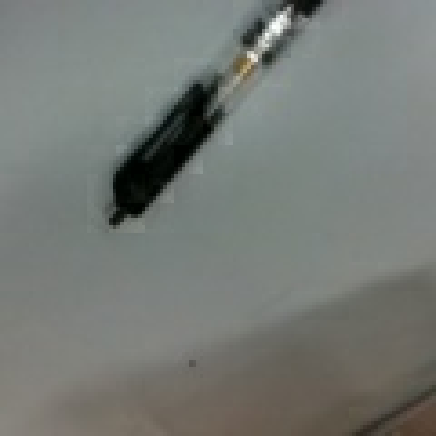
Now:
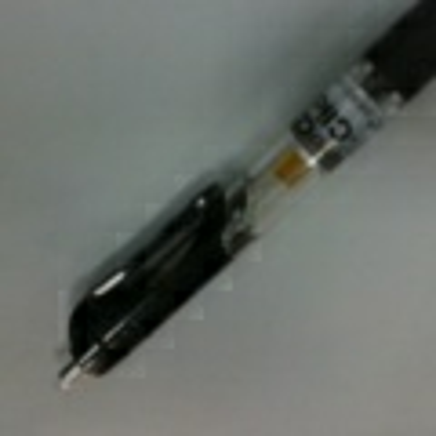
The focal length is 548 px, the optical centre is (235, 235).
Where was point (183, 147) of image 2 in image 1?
[177, 60]
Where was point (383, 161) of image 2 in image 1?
[302, 61]
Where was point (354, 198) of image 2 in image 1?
[287, 87]
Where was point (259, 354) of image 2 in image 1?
[237, 202]
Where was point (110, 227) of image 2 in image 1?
[134, 119]
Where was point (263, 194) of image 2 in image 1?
[228, 84]
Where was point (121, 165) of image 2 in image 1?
[138, 76]
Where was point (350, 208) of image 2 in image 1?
[285, 95]
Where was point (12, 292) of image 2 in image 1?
[73, 169]
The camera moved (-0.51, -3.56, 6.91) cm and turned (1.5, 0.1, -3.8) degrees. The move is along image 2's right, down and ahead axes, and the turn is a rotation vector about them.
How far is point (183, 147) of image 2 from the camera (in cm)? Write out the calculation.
Match in image 1: (177, 60)
Lens distortion: small
With the camera's turn undone = (177, 60) rotated by (-1.5, -0.1, 3.8) degrees = (188, 72)
Parallax in y = 72 − 147 = -75 px
Pixels from centre = 72 − 235 = -163 px
Depth = (focal length × move down − pixels from centre × move ahead) ÷ parallax = (548 × (-3.56) − (-163) × 6.91) ÷ (-75) = (-1950.88 − (-1126.33)) ÷ (-75) = -824.55 ÷ (-75) = 11.0 cm
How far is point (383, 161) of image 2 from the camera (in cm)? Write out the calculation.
Match in image 1: (302, 61)
Lens distortion: small
With the camera's turn undone = (302, 61) rotated by (-1.5, -0.1, 3.8) degrees = (311, 81)
Parallax in y = 81 − 161 = -80 px
Pixels from centre = 81 − 235 = -154 px
Depth = (focal length × move down − pixels from centre × move ahead) ÷ parallax = (548 × (-3.56) − (-154) × 6.91) ÷ (-80) = (-1950.88 − (-1064.14)) ÷ (-80) = -886.74 ÷ (-80) = 11.1 cm
